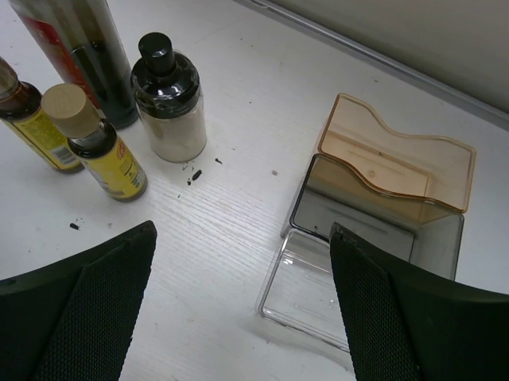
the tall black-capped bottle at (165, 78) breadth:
5.5cm
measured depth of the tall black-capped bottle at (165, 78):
25.2cm
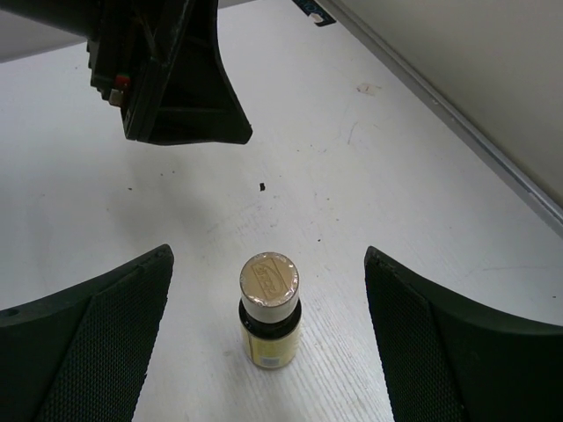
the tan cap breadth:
2.6cm
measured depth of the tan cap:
16.2cm
